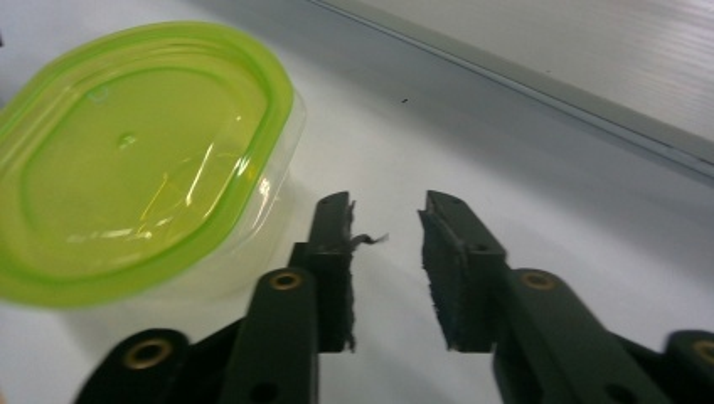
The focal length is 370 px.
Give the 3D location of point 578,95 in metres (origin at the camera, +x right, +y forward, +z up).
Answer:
(0.096, 0.157, 0.046)

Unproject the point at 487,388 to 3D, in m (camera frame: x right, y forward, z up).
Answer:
(0.044, 0.122, -0.062)

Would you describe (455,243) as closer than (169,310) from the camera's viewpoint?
Yes

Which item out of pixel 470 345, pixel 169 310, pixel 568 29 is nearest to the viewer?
pixel 470 345

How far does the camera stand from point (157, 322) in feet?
0.487

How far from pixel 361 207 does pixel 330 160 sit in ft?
0.098

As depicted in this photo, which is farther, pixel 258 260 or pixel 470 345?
pixel 258 260

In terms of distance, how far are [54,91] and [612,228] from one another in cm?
21.1

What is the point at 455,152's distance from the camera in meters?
0.167

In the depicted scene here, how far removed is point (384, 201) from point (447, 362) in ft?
0.224

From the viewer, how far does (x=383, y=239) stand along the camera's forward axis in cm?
15.2

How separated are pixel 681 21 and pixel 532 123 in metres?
0.080

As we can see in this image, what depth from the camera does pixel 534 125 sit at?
167 mm

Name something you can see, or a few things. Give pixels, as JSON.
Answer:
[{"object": "tub", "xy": [143, 159]}]

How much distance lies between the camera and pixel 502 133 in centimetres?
16.8

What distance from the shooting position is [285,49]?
21.8 centimetres

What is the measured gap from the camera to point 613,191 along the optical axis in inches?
5.82

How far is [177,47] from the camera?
5.28 inches
